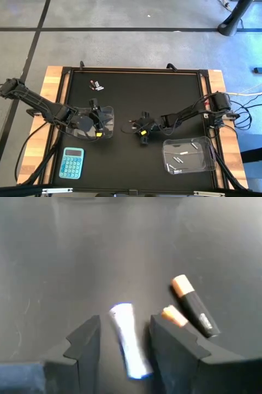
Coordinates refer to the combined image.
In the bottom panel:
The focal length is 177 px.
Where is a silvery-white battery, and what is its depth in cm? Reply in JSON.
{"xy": [126, 341], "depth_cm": 10.6}
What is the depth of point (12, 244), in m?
0.14
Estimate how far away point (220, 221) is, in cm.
16.4
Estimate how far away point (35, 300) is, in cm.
12.2
